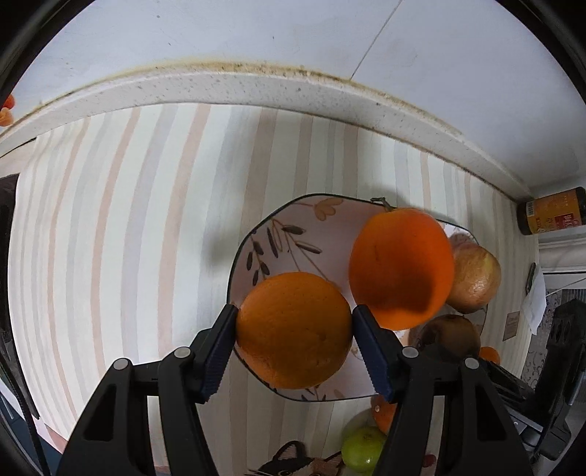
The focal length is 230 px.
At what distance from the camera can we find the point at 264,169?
0.589ft

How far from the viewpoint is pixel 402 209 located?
13.2 centimetres

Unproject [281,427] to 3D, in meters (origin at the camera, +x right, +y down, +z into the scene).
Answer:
(-0.013, 0.170, 0.165)

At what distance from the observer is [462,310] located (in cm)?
16.1

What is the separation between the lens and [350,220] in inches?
6.73

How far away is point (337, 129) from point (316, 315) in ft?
0.59

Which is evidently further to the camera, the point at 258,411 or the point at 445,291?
the point at 258,411

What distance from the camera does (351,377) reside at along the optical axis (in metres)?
0.16

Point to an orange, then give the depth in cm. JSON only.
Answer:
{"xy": [295, 329], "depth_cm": 9.2}

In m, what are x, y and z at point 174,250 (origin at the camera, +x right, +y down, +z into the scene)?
(-0.096, 0.002, 0.161)

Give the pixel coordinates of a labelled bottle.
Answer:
(552, 216)

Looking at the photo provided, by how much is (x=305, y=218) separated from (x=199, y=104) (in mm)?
156

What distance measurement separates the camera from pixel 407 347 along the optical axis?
0.240ft

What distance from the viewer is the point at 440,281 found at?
0.389 ft

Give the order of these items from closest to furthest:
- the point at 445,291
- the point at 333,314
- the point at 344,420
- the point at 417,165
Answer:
the point at 333,314
the point at 445,291
the point at 344,420
the point at 417,165

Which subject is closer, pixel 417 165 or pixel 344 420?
pixel 344 420

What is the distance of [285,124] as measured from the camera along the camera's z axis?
0.19 meters

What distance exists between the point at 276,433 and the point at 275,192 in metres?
0.23
